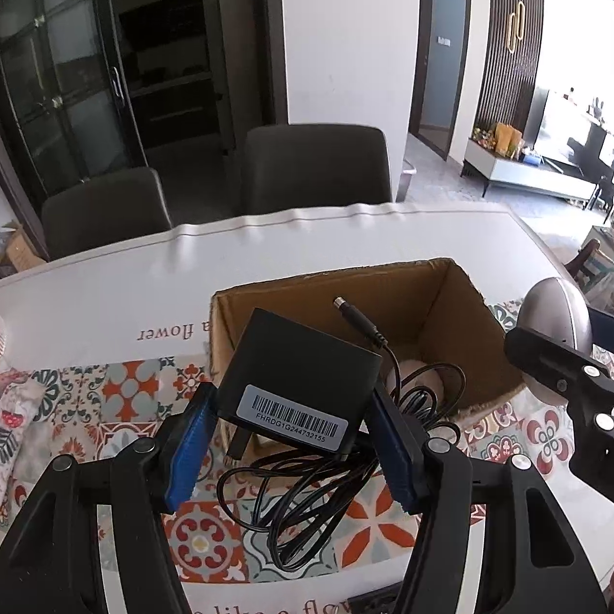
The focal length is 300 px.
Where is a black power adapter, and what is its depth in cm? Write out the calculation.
Pixel: (297, 386)
Opposite edges: (226, 370), (360, 423)
Span in pixels = √((360 − 226)² + (423 − 370)²) = 144 px
True span ≈ 5.0 cm
Depth = focal length × true span ÷ span in pixels = 300 × 5.0 ÷ 144 = 10.4 cm
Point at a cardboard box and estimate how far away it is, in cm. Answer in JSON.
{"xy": [430, 314], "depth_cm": 32.4}
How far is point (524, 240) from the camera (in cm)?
52.4
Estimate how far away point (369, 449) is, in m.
0.11
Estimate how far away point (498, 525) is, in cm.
4.8
